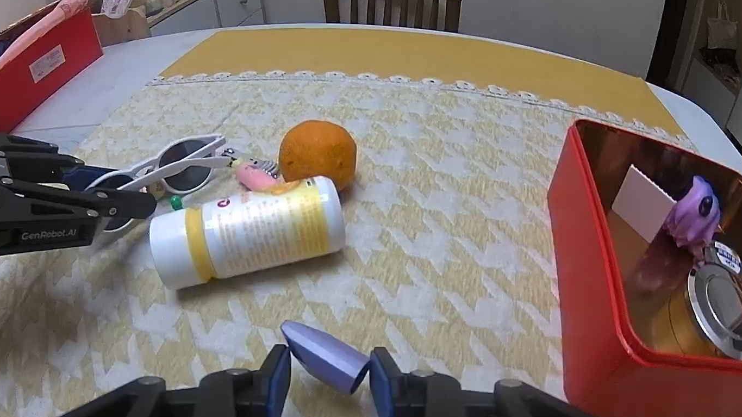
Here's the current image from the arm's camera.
> If a banner gradually covered the image from the top down, which of the small purple cap located at (332, 361) or the orange located at (314, 148) would be hidden first?
The orange.
> In a depth map coloured red for near and blue for far, would the orange located at (314, 148) be redder than the small purple cap located at (332, 361)?
No.
> Suppose you list the objects from nearest to farthest relative to the camera. Is the small purple cap located at (332, 361) listed earlier than the orange located at (314, 148)?
Yes.
> If y grows downward from the top of the photo, does the orange located at (314, 148) have a bigger y than the small purple cap located at (332, 361)?
No.
